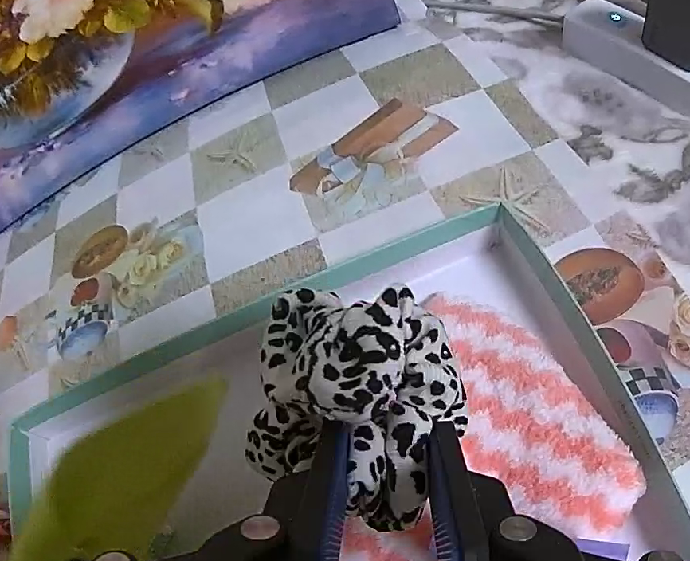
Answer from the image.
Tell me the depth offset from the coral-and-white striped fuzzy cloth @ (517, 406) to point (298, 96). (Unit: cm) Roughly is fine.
17
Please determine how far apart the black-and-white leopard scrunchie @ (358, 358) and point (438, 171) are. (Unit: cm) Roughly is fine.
18
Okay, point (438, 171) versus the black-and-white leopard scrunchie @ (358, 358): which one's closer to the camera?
black-and-white leopard scrunchie @ (358, 358)
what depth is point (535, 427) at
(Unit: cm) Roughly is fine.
16
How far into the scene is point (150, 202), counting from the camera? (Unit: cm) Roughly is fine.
32
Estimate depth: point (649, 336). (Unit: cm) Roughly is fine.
19
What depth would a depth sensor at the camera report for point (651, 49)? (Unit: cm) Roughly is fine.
24
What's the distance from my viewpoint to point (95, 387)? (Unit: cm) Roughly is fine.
23
